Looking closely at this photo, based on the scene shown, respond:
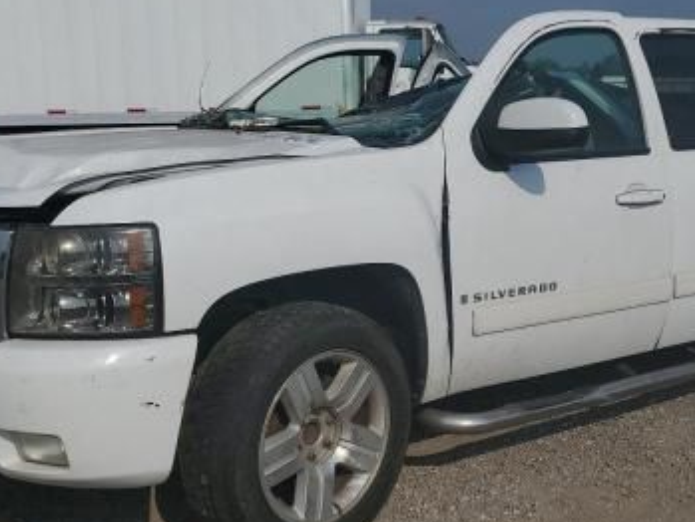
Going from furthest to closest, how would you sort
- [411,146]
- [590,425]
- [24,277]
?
[590,425] → [411,146] → [24,277]

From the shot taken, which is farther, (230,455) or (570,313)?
(570,313)

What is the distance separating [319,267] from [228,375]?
46 cm

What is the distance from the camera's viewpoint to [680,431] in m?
4.79

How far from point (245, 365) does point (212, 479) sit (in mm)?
358

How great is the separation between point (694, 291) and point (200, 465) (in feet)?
7.71

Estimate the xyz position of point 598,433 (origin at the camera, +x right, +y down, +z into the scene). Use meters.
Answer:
(1.12, 0.77, 4.78)

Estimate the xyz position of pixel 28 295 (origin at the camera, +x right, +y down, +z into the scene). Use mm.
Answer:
(-920, 101, 3218)

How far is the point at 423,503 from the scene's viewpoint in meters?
4.06

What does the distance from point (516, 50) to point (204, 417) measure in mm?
1885

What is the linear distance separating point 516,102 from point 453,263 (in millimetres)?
650

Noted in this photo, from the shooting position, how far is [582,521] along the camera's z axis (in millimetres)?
3879

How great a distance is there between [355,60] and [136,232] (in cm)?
496

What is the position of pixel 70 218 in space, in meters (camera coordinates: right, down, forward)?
(-0.79, -0.12, 3.18)

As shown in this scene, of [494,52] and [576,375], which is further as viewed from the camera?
[576,375]

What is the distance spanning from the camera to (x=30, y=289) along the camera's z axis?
3217 millimetres

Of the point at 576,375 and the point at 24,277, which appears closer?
the point at 24,277

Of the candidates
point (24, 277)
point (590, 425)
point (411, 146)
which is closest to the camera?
point (24, 277)

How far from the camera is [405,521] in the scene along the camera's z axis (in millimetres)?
3907

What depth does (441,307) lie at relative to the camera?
12.5 feet

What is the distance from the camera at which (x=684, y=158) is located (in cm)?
453

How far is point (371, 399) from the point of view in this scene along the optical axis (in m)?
3.67

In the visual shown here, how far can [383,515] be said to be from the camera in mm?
3960
